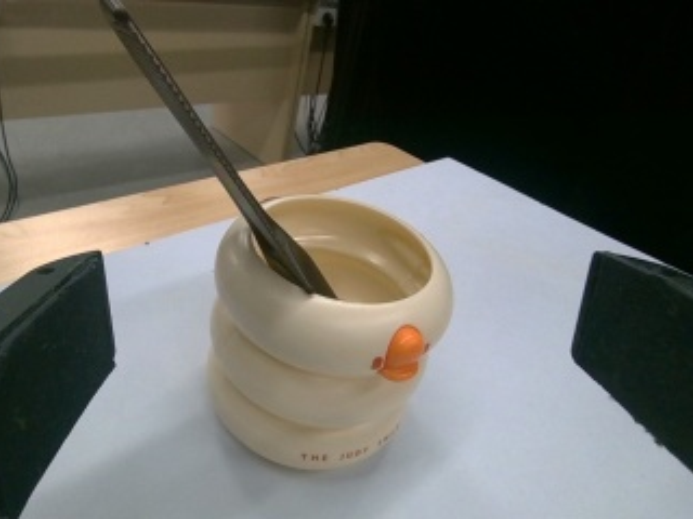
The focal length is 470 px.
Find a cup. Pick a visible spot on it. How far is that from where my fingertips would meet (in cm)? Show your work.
Where the fingertips would meet: at (332, 290), depth ≈ 11.4 cm
Cup: at (317, 355), depth ≈ 16.9 cm
Ahead = object depth - fingertip depth = 16.9 - 11.4 = 5.5 cm
Right of the fingertips ≈ -0.1 cm
Down from the fingertips ≈ 2.7 cm
Total distance = sqrt(ahead^2 + right^2 + down^2) = sqrt(5.5^2 + (-0.1)^2 + 2.7^2) = 6.1 cm
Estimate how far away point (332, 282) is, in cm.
23.5
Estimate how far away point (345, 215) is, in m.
0.230
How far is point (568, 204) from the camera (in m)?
1.127
